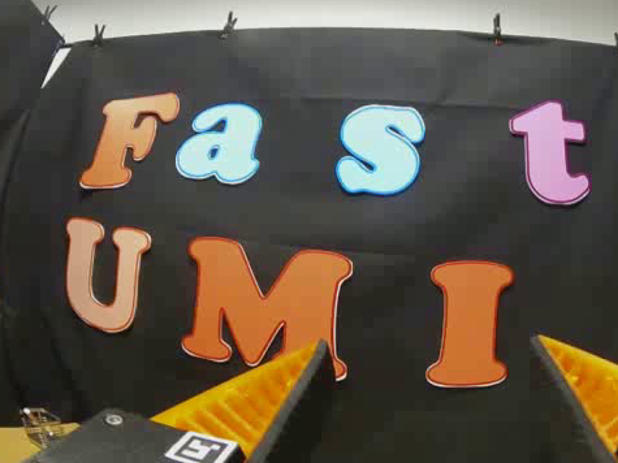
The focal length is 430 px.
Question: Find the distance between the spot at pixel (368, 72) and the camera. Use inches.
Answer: It's roughly 38.2 in from the lens.

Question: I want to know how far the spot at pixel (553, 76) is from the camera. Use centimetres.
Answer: The depth is 87.4 cm.

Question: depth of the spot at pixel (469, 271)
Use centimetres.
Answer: It's about 80.6 cm away.

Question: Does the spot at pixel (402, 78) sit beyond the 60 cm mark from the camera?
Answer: yes

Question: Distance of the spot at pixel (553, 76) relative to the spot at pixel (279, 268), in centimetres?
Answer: Close to 87.5 cm.

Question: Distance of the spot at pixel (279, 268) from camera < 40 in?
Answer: yes

